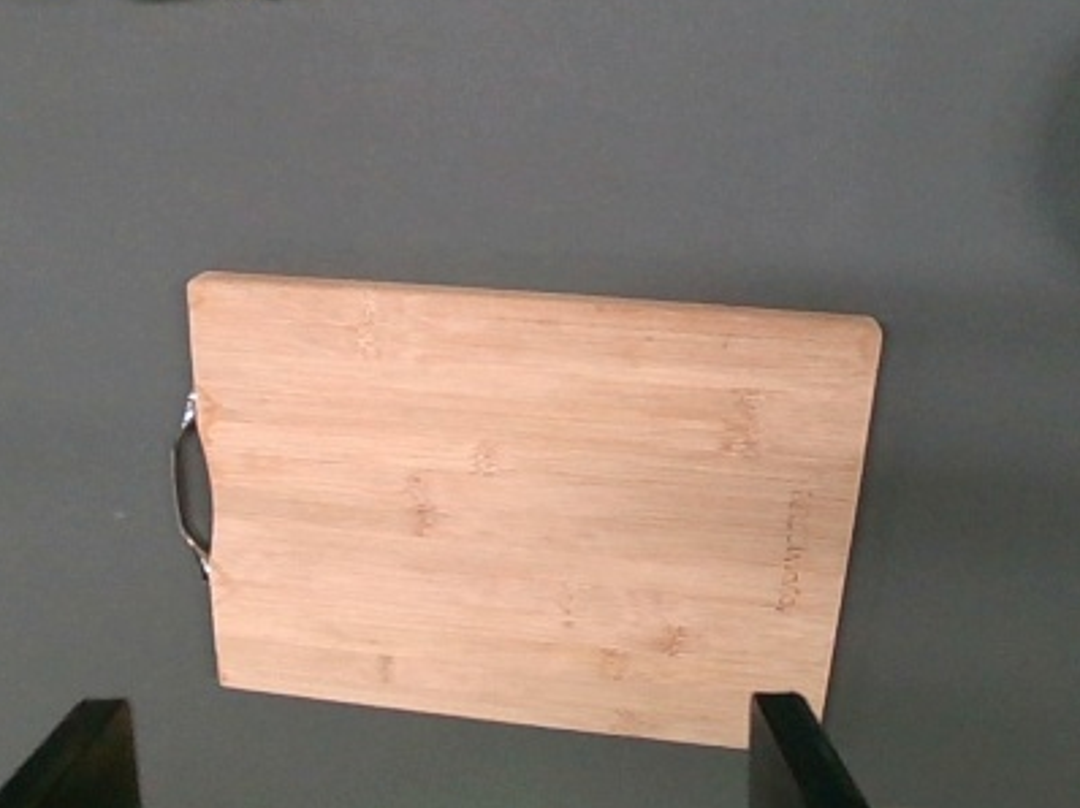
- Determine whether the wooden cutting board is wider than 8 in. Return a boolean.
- true
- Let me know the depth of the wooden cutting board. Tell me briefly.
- Looks like 20.7 in.
